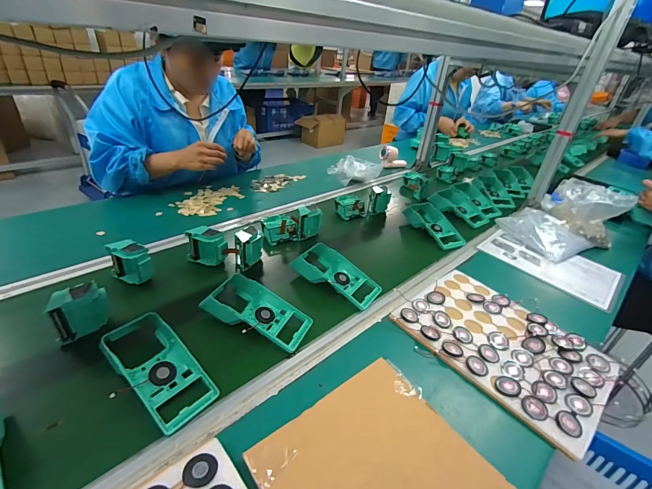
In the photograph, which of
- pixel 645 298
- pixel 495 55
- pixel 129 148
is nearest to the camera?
pixel 129 148

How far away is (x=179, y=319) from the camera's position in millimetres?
573

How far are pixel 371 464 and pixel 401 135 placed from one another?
2.101 m

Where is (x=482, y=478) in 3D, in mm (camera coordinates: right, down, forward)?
(196, 292, 416)

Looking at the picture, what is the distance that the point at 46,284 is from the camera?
0.652m

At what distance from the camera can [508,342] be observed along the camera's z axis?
1.975 feet

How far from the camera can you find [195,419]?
0.448 meters

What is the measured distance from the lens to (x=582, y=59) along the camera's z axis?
91.6 cm

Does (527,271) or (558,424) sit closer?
(558,424)

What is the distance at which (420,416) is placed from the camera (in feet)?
1.566

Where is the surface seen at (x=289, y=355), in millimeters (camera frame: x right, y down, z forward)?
(-60, 183, 551)

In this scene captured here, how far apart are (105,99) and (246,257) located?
2.111 ft

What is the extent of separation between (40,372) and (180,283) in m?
0.267

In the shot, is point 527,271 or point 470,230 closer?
point 527,271

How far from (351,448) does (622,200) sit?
1009 mm

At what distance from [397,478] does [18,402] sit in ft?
1.713

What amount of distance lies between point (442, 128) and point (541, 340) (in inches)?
68.89

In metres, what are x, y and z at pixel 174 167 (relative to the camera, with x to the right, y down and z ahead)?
(-0.433, -0.220, 0.952)

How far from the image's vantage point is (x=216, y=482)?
13.76 inches

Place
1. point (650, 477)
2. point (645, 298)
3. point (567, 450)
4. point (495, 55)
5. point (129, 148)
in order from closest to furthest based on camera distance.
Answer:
point (567, 450)
point (650, 477)
point (129, 148)
point (495, 55)
point (645, 298)

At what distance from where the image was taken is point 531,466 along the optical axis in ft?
1.430

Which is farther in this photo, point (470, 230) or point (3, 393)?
point (470, 230)

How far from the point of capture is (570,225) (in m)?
1.000
